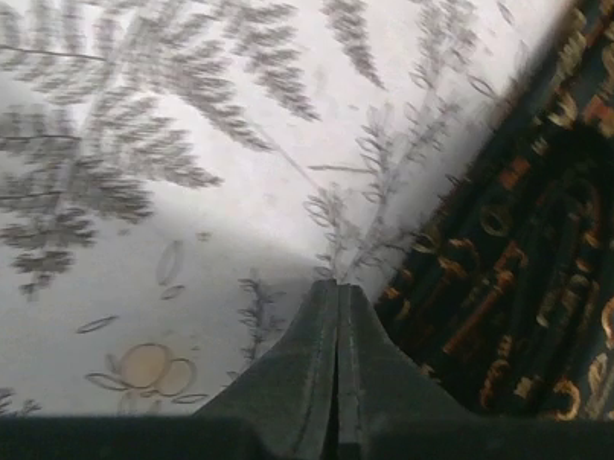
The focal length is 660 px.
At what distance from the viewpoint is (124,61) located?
0.120m

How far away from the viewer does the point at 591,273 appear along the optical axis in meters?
0.129

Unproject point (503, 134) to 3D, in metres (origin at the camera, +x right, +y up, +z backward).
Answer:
(0.051, 0.025, -0.165)

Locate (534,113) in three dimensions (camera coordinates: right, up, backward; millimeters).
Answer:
(59, 30, -164)

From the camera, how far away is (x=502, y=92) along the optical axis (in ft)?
0.540

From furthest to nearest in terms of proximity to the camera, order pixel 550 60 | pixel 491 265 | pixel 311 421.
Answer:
pixel 550 60 → pixel 491 265 → pixel 311 421

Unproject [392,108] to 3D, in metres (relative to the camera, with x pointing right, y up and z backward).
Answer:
(0.020, 0.028, -0.150)

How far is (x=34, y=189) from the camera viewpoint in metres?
0.118

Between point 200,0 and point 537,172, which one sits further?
point 537,172

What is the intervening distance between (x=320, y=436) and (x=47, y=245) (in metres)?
0.073

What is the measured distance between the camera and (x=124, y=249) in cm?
12.9

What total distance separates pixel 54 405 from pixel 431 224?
0.306 feet

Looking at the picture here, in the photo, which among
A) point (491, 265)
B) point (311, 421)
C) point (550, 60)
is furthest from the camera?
point (550, 60)

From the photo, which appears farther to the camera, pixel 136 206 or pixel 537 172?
pixel 537 172

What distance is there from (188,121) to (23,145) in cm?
2.9

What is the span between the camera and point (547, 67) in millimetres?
166

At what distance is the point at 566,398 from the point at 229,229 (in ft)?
0.242

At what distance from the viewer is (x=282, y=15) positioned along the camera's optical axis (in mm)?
131

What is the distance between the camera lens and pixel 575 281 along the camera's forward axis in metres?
0.130

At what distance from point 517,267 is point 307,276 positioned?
0.155 feet

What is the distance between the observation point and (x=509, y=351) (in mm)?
132

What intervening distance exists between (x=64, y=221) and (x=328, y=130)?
2.24 inches
